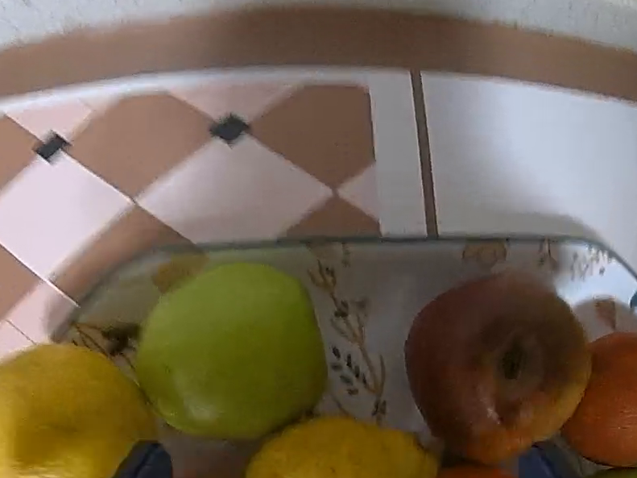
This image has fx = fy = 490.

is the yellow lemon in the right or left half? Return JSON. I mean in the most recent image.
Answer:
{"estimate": "left"}
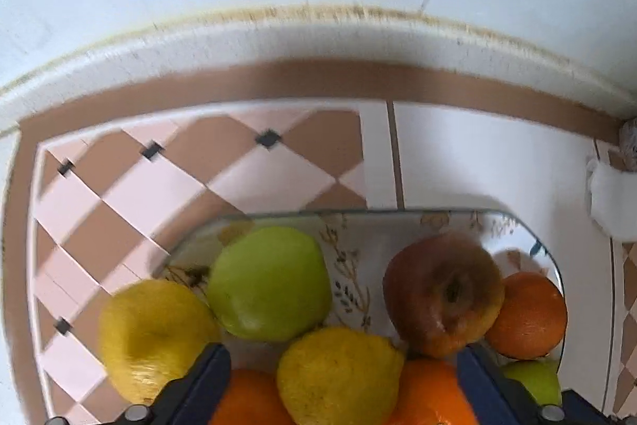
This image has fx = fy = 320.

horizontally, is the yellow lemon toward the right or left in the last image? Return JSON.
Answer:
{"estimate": "left"}
